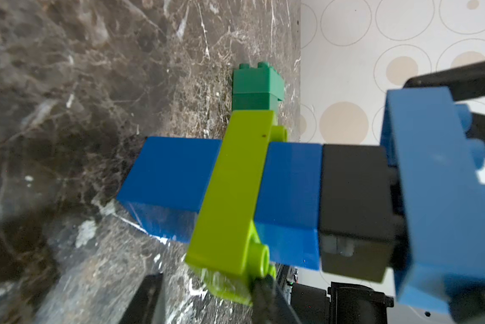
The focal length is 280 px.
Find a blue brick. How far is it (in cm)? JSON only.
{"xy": [287, 208], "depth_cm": 9.0}
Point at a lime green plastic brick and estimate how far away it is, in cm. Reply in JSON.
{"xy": [228, 256], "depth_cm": 8.6}
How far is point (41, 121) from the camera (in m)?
0.09
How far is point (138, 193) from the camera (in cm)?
11.4
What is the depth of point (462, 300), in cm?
7.1
